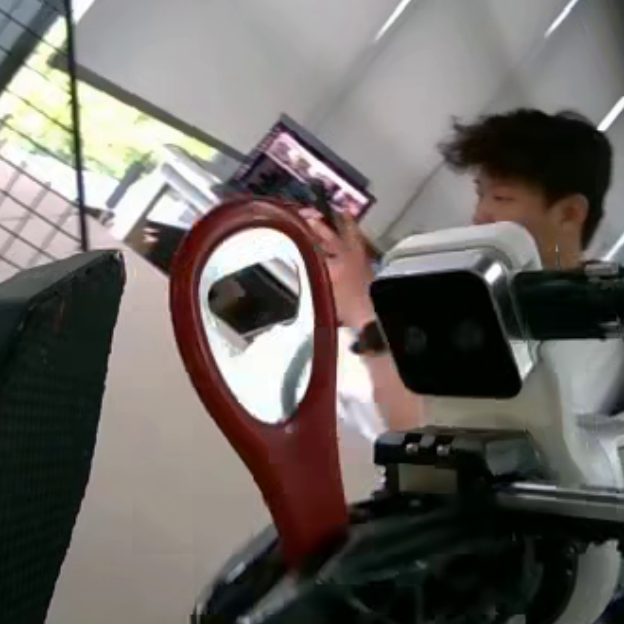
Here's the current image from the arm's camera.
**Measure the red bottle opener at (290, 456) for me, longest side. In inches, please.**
2.7 in, roughly.

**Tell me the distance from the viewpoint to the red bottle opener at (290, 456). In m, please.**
Roughly 0.141 m from the viewpoint.

